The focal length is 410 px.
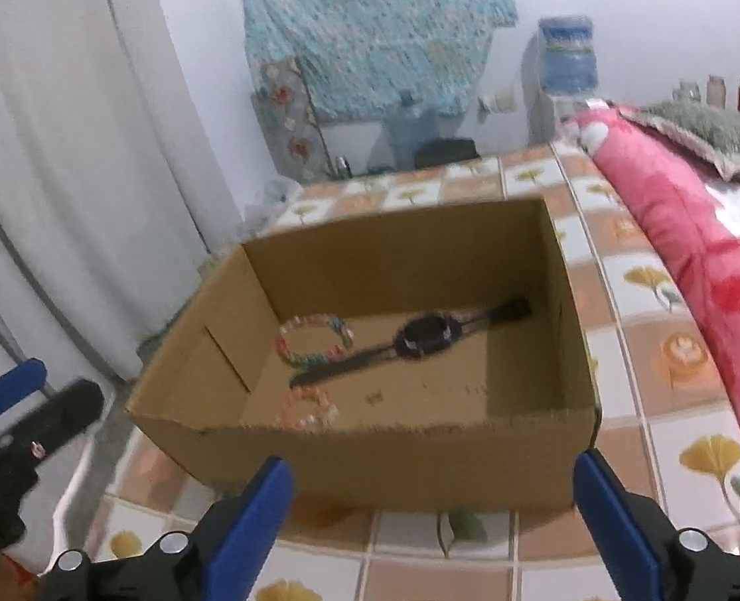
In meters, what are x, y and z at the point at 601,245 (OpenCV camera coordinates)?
(0.248, -0.067, 0.391)

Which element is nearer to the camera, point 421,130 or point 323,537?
point 323,537

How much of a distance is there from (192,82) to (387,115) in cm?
95.0

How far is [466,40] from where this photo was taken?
5.363 feet

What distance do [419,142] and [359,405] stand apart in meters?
1.791

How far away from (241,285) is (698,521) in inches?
17.07

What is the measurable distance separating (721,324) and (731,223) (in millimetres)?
177

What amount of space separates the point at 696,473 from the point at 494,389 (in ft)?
0.561

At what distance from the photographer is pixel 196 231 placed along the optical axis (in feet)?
5.993

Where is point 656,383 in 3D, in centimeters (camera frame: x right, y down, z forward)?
(21.5, 5.8, 24.8)

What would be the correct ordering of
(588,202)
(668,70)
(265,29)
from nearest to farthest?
(588,202)
(668,70)
(265,29)

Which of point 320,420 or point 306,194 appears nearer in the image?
point 320,420

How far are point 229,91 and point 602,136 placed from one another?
1753 mm

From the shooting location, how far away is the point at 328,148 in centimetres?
212.7

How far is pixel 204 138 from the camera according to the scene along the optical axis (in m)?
1.601

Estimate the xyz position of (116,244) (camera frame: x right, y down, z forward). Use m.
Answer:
(-1.002, -0.249, 1.377)

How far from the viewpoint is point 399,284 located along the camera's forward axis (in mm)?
397

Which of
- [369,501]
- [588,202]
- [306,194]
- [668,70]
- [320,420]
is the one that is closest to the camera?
[369,501]

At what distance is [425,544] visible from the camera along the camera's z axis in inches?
9.01

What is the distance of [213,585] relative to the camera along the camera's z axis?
0.062 m

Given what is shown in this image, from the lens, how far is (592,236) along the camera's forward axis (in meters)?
0.408

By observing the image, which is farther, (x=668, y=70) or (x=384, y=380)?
(x=668, y=70)

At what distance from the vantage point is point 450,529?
0.762 ft
